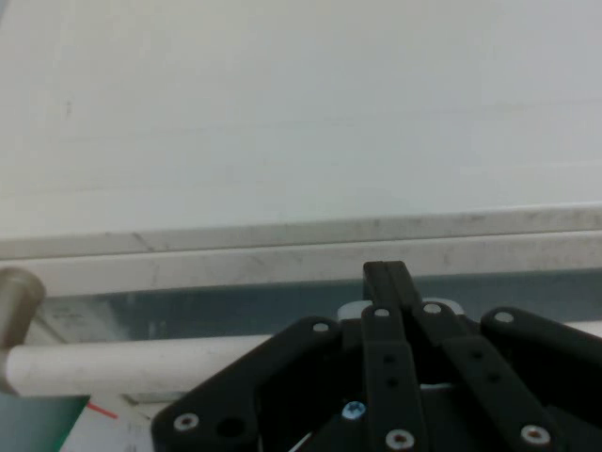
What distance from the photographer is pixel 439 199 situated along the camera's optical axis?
209 mm

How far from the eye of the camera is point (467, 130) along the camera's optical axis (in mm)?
225

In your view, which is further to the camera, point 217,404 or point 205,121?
point 205,121

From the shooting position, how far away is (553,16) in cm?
25.6

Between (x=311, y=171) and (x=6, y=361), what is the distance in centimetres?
13.4

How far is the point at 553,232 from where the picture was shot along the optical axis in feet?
0.696

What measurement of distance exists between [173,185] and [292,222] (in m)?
0.051

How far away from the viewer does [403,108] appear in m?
0.235

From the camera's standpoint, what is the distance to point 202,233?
0.215 m

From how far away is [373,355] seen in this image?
12.0 centimetres

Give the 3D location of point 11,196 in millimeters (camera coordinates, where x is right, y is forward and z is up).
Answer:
(-116, 230, 12)

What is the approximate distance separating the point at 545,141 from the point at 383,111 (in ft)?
0.207

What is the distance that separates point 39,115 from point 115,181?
5.7 cm

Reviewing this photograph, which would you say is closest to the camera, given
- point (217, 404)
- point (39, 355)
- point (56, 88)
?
point (217, 404)

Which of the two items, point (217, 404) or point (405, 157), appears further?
point (405, 157)

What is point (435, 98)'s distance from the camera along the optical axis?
0.236 meters

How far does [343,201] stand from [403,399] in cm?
11.6

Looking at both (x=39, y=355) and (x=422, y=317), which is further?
(x=39, y=355)

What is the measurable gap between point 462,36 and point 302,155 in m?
0.095

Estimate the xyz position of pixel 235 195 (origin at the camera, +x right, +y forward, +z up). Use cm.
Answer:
(-2.6, 22.0, 1.2)

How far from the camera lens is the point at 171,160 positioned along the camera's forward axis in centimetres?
23.3

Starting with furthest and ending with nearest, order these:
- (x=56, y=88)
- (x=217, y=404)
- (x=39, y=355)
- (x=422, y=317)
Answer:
1. (x=56, y=88)
2. (x=39, y=355)
3. (x=422, y=317)
4. (x=217, y=404)

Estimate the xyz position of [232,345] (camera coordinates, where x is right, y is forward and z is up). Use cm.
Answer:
(-2.5, 20.7, -4.4)
